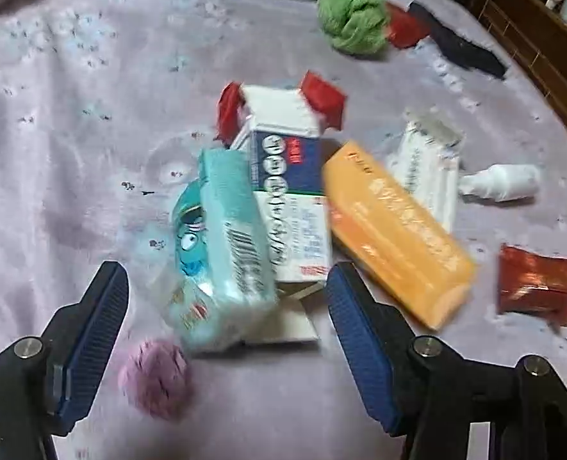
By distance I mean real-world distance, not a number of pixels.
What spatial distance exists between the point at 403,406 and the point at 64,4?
390 mm

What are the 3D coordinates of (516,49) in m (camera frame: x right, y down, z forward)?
(0.692, -0.474, 0.901)

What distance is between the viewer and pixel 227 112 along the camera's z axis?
0.212 meters

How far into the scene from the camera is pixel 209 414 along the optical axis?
14.8 cm

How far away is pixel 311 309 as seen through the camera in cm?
18.9

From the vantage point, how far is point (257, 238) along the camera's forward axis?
5.86 inches

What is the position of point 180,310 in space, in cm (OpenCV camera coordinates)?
(-4.0, 3.3, 15.3)

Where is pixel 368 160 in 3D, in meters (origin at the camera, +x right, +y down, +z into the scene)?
(0.047, -0.037, 0.208)

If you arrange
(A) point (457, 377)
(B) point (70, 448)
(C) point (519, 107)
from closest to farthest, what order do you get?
(A) point (457, 377) → (B) point (70, 448) → (C) point (519, 107)

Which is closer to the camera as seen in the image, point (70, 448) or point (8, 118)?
point (70, 448)

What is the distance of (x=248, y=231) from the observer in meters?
0.148

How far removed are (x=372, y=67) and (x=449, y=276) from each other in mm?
245

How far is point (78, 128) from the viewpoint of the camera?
0.206 m

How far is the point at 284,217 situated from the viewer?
0.167m

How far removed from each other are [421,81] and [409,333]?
1.153ft

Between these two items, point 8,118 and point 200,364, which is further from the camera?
point 8,118

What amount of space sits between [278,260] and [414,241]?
0.260 ft

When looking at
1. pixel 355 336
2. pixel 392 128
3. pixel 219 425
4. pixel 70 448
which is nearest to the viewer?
pixel 355 336

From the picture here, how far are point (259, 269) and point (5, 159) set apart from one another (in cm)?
15.7

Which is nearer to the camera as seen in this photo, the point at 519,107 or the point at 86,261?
the point at 86,261

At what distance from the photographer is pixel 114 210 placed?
18.6 cm

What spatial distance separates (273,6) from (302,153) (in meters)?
0.292

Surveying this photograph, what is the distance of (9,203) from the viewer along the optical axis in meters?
0.165
